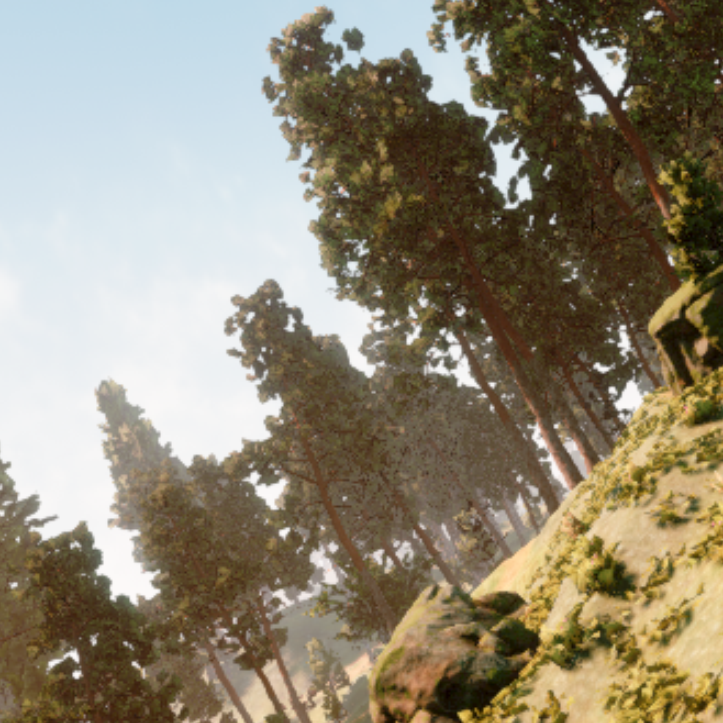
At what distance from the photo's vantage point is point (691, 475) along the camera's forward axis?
11214 millimetres

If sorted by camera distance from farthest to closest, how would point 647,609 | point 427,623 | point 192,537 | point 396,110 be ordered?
point 192,537
point 396,110
point 427,623
point 647,609

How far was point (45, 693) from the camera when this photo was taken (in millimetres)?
40182

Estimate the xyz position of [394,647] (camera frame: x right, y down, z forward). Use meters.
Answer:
(0.67, 5.28, 12.74)

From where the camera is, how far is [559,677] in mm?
9892

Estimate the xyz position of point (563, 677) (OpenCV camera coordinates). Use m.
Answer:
(3.00, 4.66, 9.76)

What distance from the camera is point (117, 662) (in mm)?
38700

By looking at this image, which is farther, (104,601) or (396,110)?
(396,110)

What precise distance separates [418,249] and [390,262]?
2.65m

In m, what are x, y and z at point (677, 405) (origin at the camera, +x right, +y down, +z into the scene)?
(6.55, 0.90, 13.62)

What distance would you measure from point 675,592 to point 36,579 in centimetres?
4053

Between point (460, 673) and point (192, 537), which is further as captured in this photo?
point (192, 537)

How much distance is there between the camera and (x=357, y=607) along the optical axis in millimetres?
61094

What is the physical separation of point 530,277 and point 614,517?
139 feet

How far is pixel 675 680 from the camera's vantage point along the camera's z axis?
7638 millimetres

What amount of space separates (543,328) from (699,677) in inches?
1899

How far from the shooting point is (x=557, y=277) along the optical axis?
52839 millimetres

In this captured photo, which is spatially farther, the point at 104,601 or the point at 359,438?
the point at 359,438

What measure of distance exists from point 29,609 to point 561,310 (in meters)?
55.3

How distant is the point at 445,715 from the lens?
1161 centimetres

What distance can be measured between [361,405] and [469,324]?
36.3 m

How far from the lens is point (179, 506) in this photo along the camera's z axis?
2192 inches

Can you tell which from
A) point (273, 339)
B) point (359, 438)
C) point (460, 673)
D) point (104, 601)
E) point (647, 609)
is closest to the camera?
point (647, 609)
